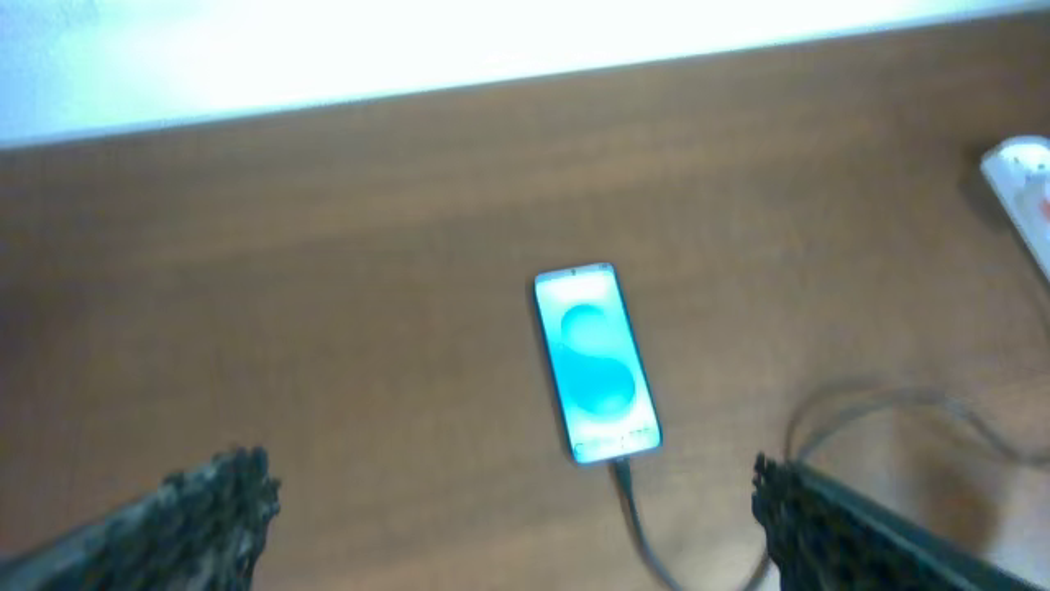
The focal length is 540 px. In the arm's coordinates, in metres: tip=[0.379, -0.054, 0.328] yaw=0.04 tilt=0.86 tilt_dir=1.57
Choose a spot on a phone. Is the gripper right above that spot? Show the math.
Phone: pixel (614, 429)
Spot straight below the gripper: (500, 516)
Offset right in the image: about 0.090 m
Offset up in the image: about 0.065 m
Image right, in the arm's axes = (cos(yaw), sin(yaw)) = (cos(0.04), sin(0.04)) = (0.999, 0.040)
Image up, in the arm's axes = (-sin(yaw), cos(yaw)) = (-0.040, 0.999)
Move = offset right * image right + offset up * image up = 0.090 * (0.999, 0.040) + 0.065 * (-0.040, 0.999) = (0.087, 0.069) m
Target = tip + move = (0.379, -0.054) + (0.087, 0.069) = (0.466, 0.015) m
Distance to move = sqrt(0.087^2 + 0.069^2) = 0.111 m
Lined up (within 0.02 m)? 0.111 >= 0.02, so no
